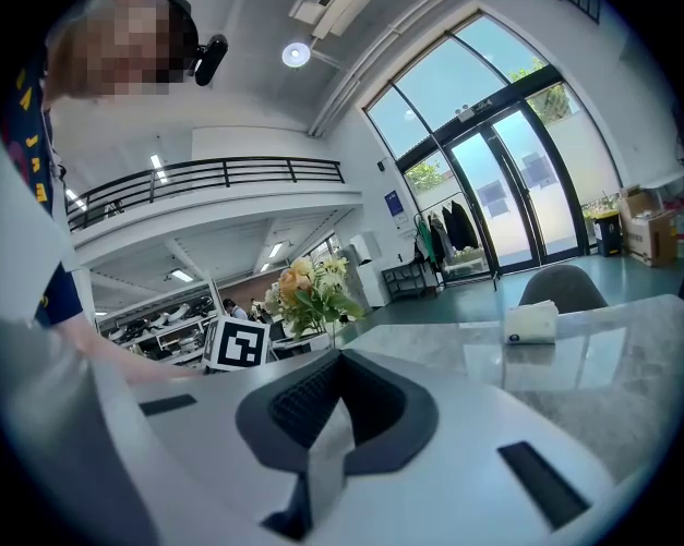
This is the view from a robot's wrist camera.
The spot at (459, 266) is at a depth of 287.5 cm.
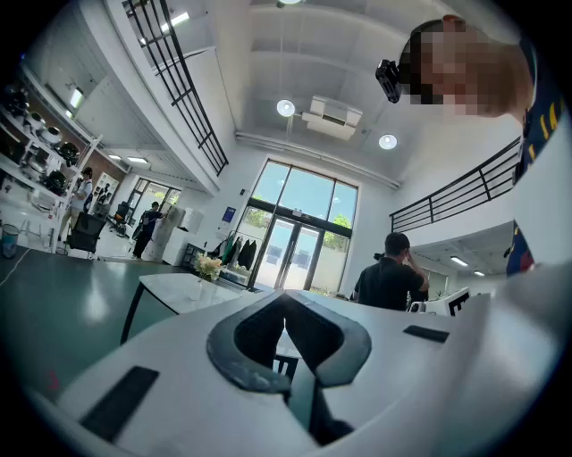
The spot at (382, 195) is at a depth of 446.2 cm.
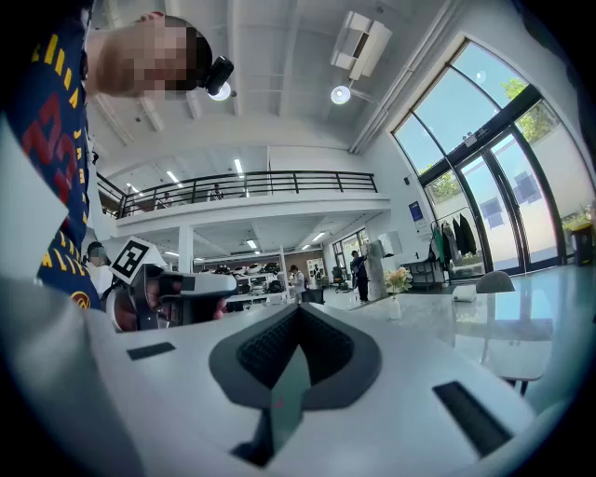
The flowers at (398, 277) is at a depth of 70.8 cm.
